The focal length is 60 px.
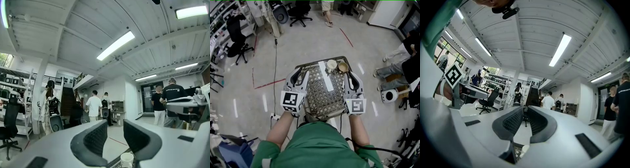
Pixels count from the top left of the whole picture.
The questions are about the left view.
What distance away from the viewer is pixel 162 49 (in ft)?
5.021

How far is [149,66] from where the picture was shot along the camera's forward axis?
8.606 ft

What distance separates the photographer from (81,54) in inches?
89.59

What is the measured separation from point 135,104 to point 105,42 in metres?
3.795

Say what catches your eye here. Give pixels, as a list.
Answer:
- white cup [127, 159]

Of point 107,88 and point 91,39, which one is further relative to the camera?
point 107,88

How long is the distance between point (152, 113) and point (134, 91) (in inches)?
89.86

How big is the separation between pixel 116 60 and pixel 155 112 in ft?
7.094

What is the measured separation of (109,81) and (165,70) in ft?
11.636

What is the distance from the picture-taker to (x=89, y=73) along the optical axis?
3.230 m

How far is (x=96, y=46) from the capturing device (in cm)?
194.2

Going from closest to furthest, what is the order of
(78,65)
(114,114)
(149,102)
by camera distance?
1. (78,65)
2. (114,114)
3. (149,102)

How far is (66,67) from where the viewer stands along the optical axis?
256.3cm

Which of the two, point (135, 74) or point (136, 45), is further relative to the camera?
point (135, 74)

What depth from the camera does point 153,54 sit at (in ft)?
6.088

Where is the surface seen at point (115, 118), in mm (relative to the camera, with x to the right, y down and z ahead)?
(531, 1923, 3178)

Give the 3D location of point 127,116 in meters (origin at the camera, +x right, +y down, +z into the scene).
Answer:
(1.154, 1.718, 2.883)

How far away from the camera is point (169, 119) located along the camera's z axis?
0.758m
